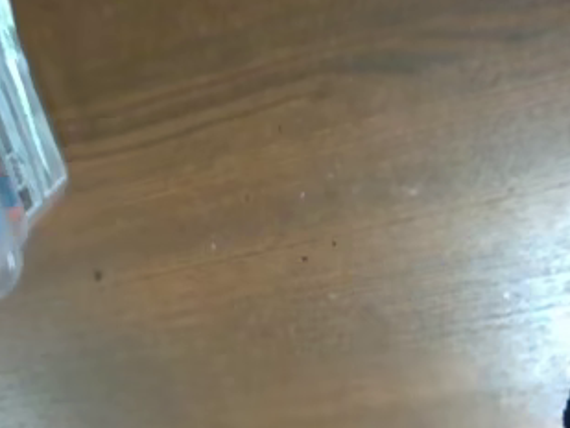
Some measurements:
[request] distance from camera to the surface at [452, 364] in cm? Just the number.
[reply] 34.9
[request] distance from camera to the surface at [194, 39] in cm? Just the number.
[reply] 28.3
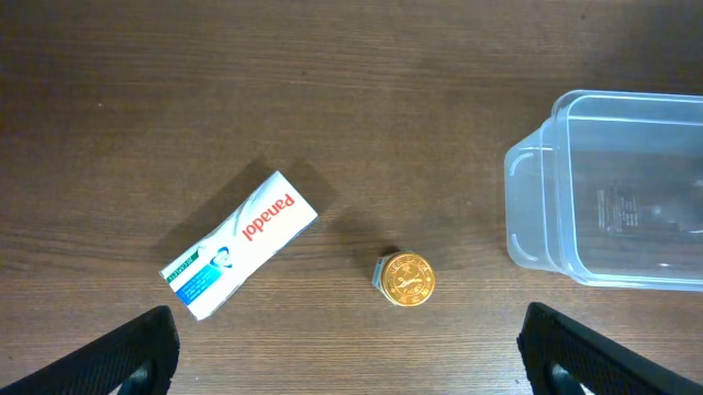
[request] distance from camera to the surface at [103, 209] in cm? Just the number.
[reply] 30.6
[request] distance from camera to the surface at [389, 15] in cm? Just the number.
[reply] 35.7
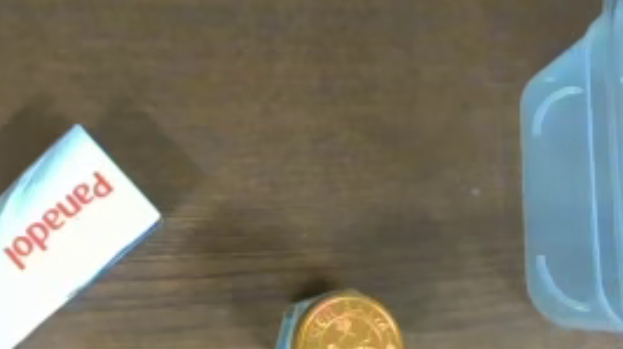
[request] distance from camera to the surface at [352, 71] in cm? Just the number.
[reply] 34.7
[request] distance from camera to the surface at [509, 336] in cm? Just the number.
[reply] 33.6
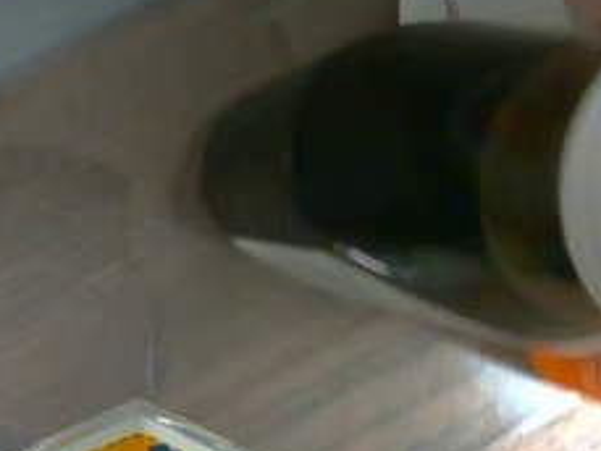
[request] distance from camera to the surface at [439, 300] in cm? Just the number.
[reply] 10.0
[request] distance from camera to the surface at [295, 171] in cm? Just the number.
[reply] 11.4
